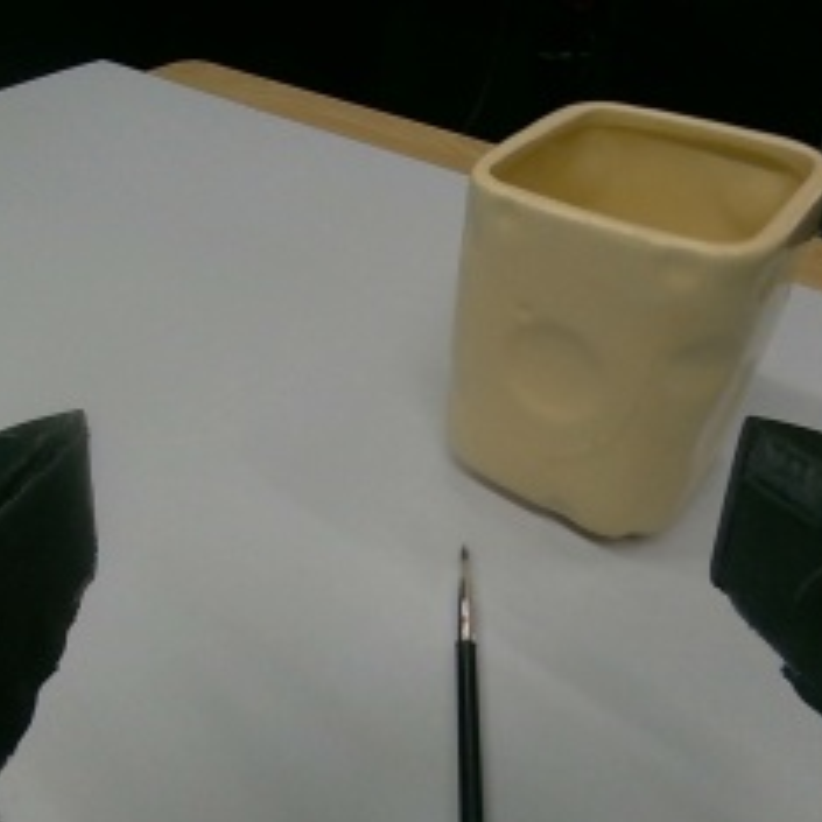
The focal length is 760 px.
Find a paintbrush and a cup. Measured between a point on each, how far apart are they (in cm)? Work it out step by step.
Paintbrush: pixel (463, 701), depth ~ 21.1 cm
Cup: pixel (617, 316), depth ~ 19.6 cm
Difference in the image plane ~ 11.2 cm
Depth difference = 21.1 - 19.6 = 1.5 cm
Total distance = sqrt(difference in the image plane**2 + depth difference**2) = sqrt(11.2**2 + 1.5**2) = 11.3 cm
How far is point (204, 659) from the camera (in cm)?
22.4
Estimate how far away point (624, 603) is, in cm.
23.4
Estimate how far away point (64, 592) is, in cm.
8.5
